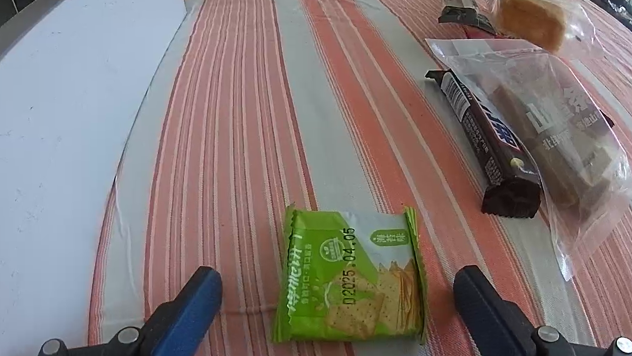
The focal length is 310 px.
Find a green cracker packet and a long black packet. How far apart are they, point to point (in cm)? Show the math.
Green cracker packet: pixel (349, 276), depth ≈ 10.6 cm
Long black packet: pixel (455, 0), depth ≈ 24.3 cm
Difference across the image ≈ 23.4 cm
Depth difference = 24.3 - 10.6 = 13.7 cm
Total distance = √(difference across the image² + depth difference²) = √(23.4² + 13.7²) = 27.1 cm
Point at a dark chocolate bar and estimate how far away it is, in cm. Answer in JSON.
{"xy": [492, 139], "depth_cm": 13.6}
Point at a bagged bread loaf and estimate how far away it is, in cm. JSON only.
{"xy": [532, 13], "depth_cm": 20.4}
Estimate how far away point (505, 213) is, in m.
0.130
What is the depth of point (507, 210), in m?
0.129
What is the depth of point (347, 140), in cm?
16.0
